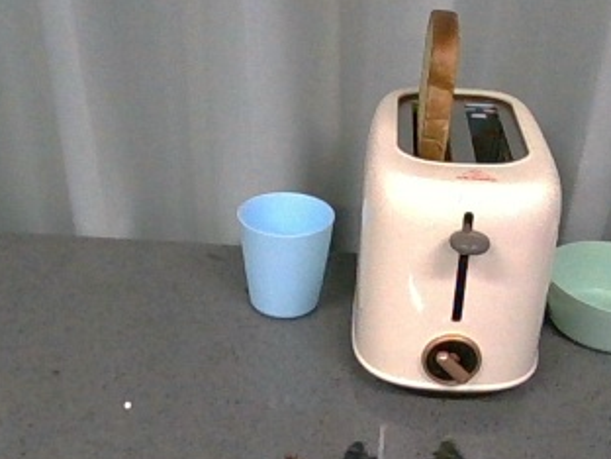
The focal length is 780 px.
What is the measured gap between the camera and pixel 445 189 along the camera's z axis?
1.596 feet

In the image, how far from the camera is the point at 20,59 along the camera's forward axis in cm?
72.3

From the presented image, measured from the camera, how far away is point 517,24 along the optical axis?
2.232 feet

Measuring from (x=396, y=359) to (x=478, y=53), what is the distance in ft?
0.97

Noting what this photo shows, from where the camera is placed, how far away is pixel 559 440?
0.51m

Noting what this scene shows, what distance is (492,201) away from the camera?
481 millimetres

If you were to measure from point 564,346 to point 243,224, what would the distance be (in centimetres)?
27.4

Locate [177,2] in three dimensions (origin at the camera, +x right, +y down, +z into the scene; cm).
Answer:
(-10.8, -18.9, 68.3)

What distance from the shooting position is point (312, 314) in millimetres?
653

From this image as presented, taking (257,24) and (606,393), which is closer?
(606,393)

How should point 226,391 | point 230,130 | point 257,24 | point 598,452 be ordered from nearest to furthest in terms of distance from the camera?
point 598,452, point 226,391, point 257,24, point 230,130

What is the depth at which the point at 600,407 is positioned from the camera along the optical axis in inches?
21.56

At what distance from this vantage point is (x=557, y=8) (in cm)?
66.1

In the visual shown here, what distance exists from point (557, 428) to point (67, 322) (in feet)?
1.27

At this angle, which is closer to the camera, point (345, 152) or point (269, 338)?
point (269, 338)

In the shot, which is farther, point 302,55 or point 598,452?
point 302,55

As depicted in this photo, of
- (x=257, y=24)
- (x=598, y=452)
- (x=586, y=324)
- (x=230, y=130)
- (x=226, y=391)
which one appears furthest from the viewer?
(x=230, y=130)

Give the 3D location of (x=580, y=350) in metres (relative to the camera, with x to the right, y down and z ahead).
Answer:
(0.220, 0.096, 0.612)

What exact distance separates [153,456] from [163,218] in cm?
33.0

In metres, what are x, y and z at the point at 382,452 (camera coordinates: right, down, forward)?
(0.051, 0.146, 0.502)

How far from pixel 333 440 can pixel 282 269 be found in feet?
0.51

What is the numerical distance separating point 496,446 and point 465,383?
0.05m

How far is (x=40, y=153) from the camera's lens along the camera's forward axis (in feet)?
2.53
